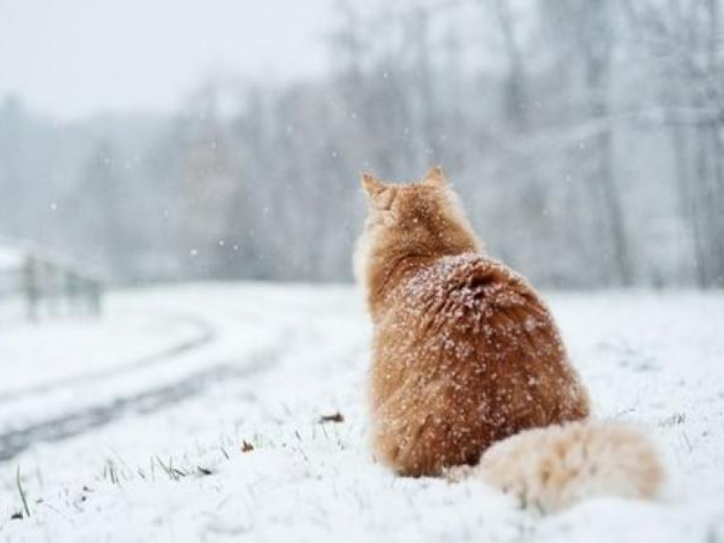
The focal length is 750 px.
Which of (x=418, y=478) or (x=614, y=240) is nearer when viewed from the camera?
(x=418, y=478)

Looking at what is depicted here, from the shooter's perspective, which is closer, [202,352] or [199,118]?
[202,352]

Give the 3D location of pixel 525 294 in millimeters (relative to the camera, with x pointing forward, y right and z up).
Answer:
(4000, 877, -121)

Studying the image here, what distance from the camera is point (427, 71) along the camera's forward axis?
32.6 metres

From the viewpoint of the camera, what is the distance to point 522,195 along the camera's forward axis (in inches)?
959

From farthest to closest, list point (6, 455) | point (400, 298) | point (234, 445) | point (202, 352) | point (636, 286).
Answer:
1. point (636, 286)
2. point (202, 352)
3. point (6, 455)
4. point (234, 445)
5. point (400, 298)

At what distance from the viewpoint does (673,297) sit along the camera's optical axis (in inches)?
566

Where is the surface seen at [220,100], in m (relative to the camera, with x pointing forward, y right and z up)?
(55.07, -10.42, 12.60)

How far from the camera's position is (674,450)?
3948 mm

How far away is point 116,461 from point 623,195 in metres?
31.6

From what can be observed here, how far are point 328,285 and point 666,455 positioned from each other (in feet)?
117

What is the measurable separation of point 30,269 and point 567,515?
2138 centimetres

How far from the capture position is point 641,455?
2861 millimetres

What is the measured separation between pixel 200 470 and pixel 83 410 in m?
6.74

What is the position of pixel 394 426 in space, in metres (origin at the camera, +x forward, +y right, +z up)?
(3.93, 0.17, -0.82)

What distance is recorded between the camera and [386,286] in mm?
4968

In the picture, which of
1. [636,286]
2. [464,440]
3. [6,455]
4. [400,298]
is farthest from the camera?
[636,286]

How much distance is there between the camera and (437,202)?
5.33 metres

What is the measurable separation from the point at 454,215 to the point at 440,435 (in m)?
2.04

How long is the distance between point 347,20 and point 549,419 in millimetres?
29078

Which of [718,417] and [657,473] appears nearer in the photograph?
[657,473]

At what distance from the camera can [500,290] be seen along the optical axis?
12.9 ft

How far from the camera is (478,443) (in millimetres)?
3632
